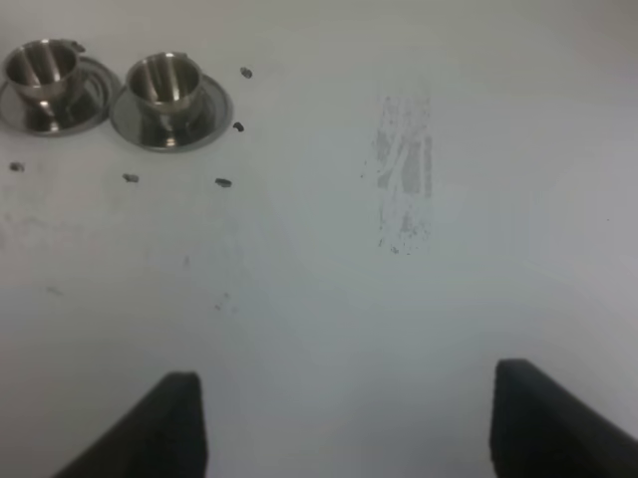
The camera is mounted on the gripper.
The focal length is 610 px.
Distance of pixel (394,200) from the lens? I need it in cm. About 45.7 centimeters from the camera.
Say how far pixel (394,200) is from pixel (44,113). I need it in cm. ~28.3 centimeters
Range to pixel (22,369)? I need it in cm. Looks like 36.5 centimeters.
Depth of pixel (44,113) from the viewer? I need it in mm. Roughly 483 millimeters from the viewpoint.
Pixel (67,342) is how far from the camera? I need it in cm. I'd estimate 37.7 centimeters.
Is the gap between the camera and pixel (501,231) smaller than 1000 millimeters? yes
